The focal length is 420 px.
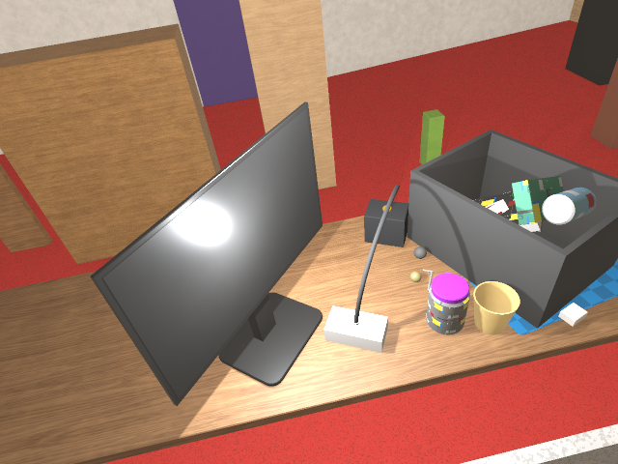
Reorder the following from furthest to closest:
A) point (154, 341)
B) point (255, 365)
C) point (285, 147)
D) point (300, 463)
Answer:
point (300, 463) > point (255, 365) > point (285, 147) > point (154, 341)

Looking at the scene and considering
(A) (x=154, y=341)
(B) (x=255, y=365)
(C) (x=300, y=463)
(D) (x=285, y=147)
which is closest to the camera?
(A) (x=154, y=341)

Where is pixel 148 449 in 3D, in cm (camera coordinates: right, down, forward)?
(-31.8, 43.1, 82.7)

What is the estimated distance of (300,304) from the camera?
1.030 m

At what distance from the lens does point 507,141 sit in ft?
3.631

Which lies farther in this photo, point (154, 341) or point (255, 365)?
point (255, 365)

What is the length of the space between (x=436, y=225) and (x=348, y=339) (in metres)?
0.368

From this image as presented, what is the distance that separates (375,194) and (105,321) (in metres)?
1.714

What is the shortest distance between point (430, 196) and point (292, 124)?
40.8 centimetres

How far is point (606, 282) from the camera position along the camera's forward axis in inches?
38.81

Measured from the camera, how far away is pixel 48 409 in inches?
35.45

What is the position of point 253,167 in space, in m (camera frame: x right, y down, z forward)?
(-0.099, -0.114, 0.742)

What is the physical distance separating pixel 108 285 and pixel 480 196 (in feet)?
3.559

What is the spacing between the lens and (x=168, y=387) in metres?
0.695

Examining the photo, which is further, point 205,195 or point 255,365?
point 255,365

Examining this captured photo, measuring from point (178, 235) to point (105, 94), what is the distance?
1.434 meters

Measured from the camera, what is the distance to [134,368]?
95.4 centimetres

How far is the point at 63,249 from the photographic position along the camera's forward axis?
239.3 centimetres

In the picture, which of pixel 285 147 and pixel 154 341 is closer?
pixel 154 341

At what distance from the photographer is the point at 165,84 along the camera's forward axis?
1776 mm

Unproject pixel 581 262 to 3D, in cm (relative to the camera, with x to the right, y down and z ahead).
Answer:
(55.6, 6.2, 85.2)

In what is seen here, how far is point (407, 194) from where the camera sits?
241.9 cm

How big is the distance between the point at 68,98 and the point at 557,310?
190.0 centimetres
